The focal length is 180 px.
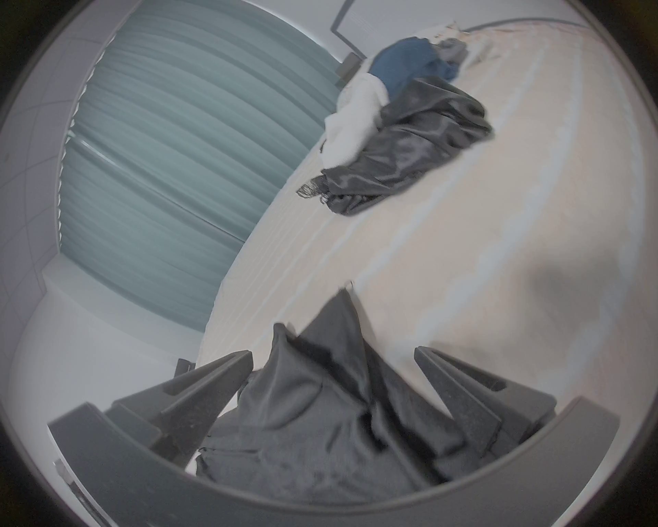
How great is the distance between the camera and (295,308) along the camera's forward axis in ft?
0.790

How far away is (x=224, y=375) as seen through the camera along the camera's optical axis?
0.209 feet

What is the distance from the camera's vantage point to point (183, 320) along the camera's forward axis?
6.362ft

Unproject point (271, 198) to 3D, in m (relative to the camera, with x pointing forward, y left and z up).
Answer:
(1.425, 0.483, 0.560)

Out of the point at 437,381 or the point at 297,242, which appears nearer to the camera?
the point at 437,381

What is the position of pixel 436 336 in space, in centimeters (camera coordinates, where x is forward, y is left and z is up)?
(9.6, -6.8, -4.5)

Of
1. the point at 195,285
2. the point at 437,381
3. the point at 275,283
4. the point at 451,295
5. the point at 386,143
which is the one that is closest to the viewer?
the point at 437,381

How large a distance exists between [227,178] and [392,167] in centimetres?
154.1

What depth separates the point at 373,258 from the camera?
0.171 metres

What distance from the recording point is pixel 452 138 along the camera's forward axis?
0.398ft

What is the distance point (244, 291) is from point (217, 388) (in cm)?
52.9

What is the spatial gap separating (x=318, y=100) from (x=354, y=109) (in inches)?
54.98

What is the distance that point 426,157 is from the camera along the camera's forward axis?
148 mm

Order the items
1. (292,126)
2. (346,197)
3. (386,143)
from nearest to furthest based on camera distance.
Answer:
(386,143)
(346,197)
(292,126)

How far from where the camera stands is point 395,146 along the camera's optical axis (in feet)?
0.538

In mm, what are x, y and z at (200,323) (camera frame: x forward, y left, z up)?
(2041, 1751, -806)

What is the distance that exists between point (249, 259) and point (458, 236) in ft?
2.500

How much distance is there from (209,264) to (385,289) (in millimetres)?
1970

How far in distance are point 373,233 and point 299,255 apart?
161 millimetres

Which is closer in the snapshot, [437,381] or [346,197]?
[437,381]

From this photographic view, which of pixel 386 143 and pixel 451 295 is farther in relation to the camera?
pixel 386 143

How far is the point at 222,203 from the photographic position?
4.472 feet

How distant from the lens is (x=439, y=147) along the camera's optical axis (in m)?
0.136
